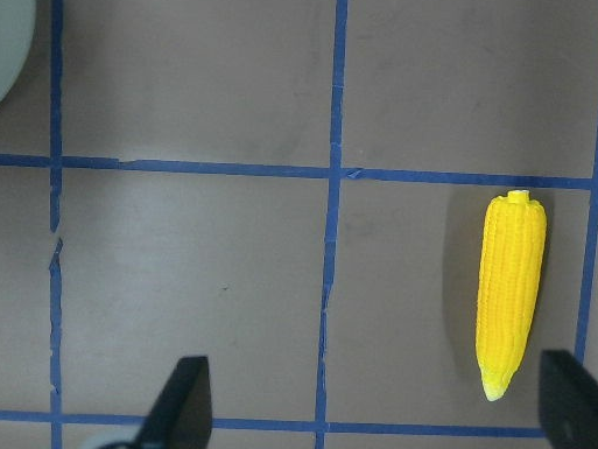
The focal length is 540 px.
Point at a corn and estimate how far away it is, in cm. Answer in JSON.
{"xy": [513, 239], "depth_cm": 44.4}
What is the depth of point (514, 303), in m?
0.449
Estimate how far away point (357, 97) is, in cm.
47.2
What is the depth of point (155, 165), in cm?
47.5
